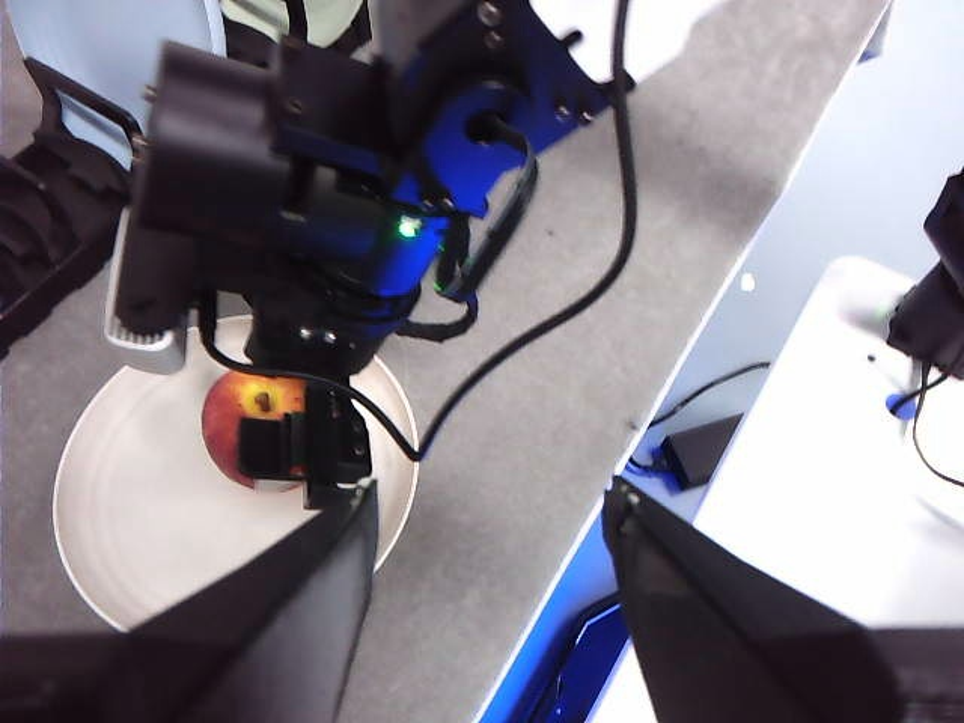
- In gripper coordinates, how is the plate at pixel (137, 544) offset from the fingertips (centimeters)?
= 20.2 left, 16.2 down, 21.6 forward
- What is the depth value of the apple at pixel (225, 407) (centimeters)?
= 33.9
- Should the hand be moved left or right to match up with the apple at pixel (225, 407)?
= left
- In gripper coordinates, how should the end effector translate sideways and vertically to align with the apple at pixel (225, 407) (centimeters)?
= 13.2 left, 6.8 down
